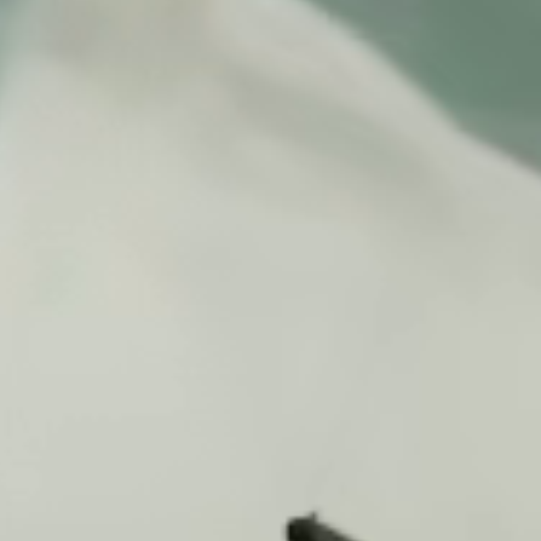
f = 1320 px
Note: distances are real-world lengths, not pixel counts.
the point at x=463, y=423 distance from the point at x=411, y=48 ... 8.8 centimetres
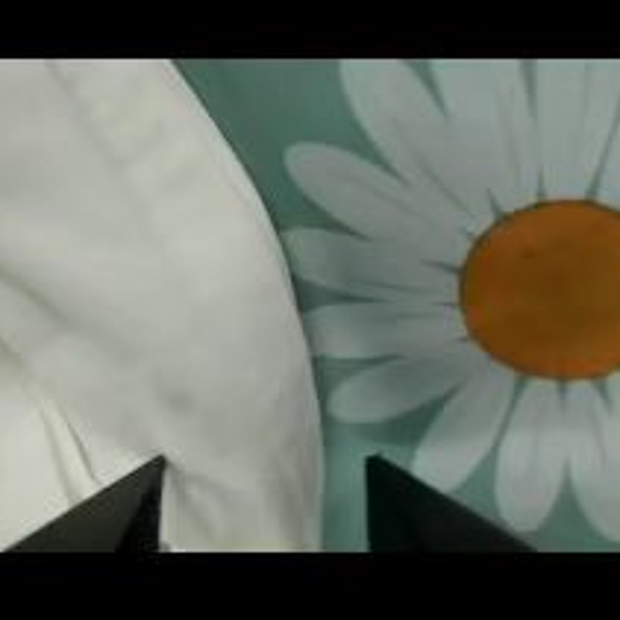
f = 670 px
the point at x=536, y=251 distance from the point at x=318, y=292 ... 5.0 centimetres
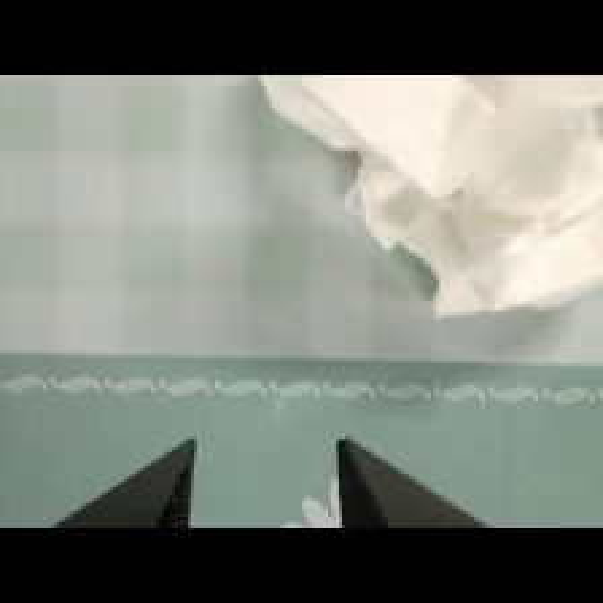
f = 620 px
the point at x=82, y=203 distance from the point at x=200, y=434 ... 16.9 centimetres
